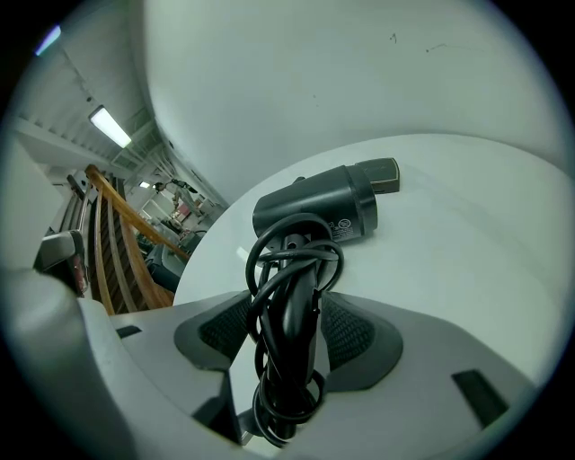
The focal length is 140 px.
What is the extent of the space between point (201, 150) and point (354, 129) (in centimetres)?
144.0

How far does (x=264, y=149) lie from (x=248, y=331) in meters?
0.72

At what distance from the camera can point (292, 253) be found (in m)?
0.10

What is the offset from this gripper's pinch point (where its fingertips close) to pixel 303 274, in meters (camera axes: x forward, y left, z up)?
(-0.005, -0.019, 0.016)

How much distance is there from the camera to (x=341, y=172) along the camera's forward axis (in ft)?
0.41

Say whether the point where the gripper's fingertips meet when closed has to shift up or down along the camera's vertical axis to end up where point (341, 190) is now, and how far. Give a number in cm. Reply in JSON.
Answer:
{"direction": "up", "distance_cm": 8.7}

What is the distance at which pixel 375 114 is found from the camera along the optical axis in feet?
0.78

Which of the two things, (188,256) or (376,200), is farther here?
(188,256)

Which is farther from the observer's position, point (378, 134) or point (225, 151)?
point (225, 151)

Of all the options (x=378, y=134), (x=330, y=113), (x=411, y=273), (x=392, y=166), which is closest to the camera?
(x=411, y=273)

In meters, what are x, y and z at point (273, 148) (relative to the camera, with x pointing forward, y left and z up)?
(0.578, 0.067, 0.367)

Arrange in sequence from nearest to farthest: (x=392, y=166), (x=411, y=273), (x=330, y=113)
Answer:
(x=411, y=273) < (x=392, y=166) < (x=330, y=113)

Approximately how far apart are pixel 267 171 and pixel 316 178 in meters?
0.70

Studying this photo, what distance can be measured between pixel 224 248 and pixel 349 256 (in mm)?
257

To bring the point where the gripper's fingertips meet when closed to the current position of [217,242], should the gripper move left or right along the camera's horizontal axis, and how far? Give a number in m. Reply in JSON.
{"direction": "left", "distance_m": 0.172}

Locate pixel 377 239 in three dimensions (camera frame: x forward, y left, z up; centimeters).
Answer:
(13.1, -9.7, -1.3)

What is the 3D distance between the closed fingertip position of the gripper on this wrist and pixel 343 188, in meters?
0.11

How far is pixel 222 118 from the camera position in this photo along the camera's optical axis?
587 millimetres

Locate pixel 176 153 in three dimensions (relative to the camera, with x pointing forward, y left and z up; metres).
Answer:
(2.029, 2.202, 1.469)

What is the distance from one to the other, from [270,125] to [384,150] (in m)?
0.45

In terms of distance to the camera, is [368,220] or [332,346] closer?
[332,346]

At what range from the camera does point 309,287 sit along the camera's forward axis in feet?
0.33

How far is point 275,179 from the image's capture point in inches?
15.60

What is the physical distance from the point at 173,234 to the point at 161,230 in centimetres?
23.7

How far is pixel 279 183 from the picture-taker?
14.06 inches

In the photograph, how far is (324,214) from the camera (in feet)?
0.41

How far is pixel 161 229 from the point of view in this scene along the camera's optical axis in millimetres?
1804
